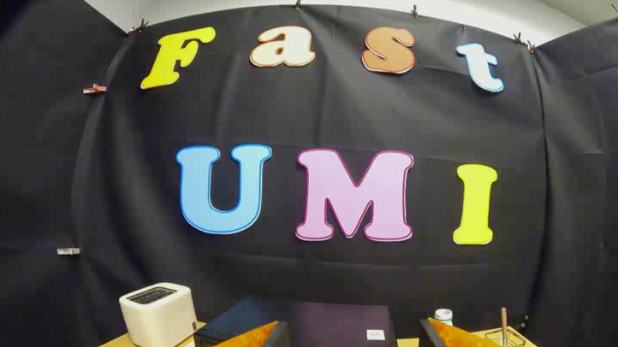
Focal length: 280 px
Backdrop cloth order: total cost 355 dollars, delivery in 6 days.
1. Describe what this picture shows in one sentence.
Colourful cut-out letters spelling "Fast UMI" hang on a black cloth backdrop, with a white appliance, dark box-like objects and the orange-tipped fingers of a gripper below.
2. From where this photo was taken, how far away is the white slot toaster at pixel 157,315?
49.1 centimetres
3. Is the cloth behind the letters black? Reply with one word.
Yes
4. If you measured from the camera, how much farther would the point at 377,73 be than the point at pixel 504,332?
50.9 centimetres
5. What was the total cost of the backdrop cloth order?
355 dollars
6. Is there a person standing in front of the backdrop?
No, there is nobody in front of it.
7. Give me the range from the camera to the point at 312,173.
85.0 centimetres
